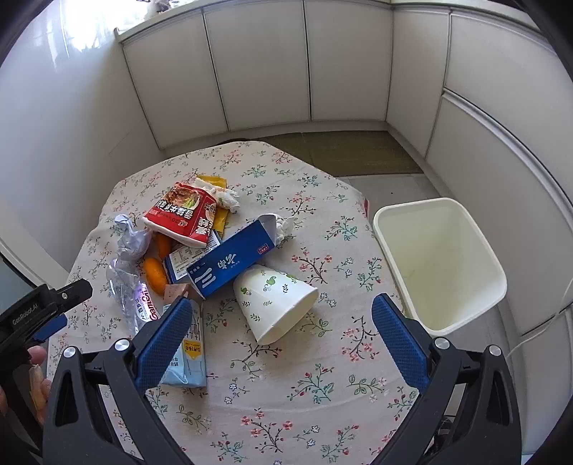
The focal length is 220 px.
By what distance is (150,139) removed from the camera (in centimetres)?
88.2

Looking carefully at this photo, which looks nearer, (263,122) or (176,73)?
(176,73)

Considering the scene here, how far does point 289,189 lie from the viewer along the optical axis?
0.386m

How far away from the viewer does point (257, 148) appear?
48.8 centimetres

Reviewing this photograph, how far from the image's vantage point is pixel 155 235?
318 millimetres

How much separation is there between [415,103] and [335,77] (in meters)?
0.367

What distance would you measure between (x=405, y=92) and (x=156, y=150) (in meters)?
1.226

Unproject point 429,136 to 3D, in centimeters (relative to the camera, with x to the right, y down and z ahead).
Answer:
(55.9, -38.0, 63.9)

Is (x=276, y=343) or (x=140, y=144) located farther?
(x=140, y=144)

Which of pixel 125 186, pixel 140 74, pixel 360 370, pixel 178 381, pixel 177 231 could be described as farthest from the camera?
pixel 140 74

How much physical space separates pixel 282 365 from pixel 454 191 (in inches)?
29.40

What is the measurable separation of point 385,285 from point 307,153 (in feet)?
2.594

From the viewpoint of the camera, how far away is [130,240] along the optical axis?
0.905 ft

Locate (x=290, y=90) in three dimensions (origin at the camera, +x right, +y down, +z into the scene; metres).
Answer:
(0.039, -0.649, 0.826)

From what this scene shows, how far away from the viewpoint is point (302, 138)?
998 mm

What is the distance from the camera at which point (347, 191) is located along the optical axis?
375 mm

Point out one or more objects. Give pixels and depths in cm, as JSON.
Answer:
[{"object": "white bin", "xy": [441, 265], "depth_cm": 40.6}, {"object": "tipped white paper cup", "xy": [276, 304], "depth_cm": 22.1}, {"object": "blue carton", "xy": [229, 265], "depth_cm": 23.9}, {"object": "floral cloth", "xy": [304, 393], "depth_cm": 19.2}]

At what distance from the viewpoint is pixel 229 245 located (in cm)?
24.0
